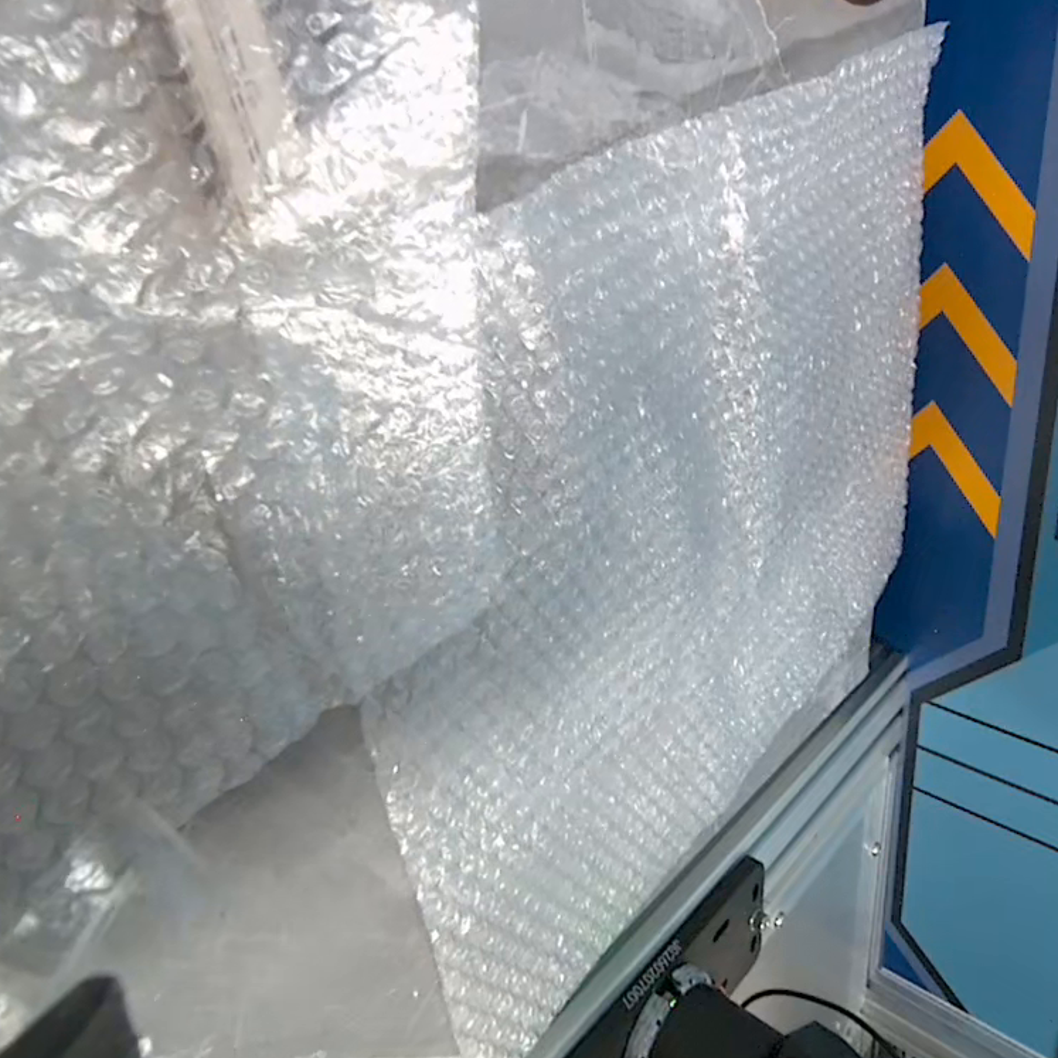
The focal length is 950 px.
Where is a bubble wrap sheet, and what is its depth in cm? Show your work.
Position in the image: (706, 274)
Edges: (529, 1047), (763, 96)
Size in pixels = sqrt((763 - 529)^2 + (1047 - 96)^2) = 979 px
True size: about 36.2 cm
Depth = focal length * true size / size in pixels = 950 * 36.2 / 979 = 35.1 cm
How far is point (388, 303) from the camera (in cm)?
24.9
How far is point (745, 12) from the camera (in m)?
0.36
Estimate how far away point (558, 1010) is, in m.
0.42
